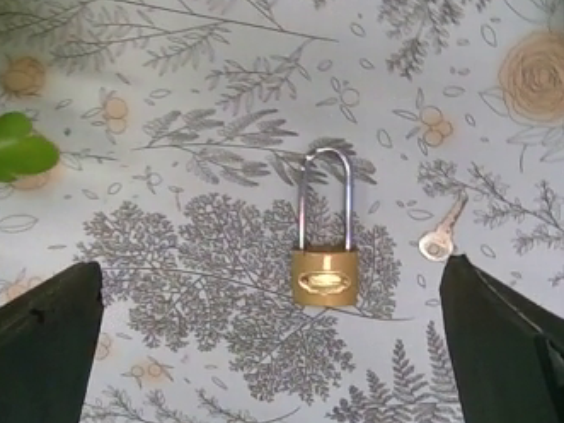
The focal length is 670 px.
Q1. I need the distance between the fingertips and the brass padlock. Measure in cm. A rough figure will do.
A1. 16 centimeters

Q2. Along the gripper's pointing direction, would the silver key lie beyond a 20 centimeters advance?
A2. nope

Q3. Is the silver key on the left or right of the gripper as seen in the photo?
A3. right

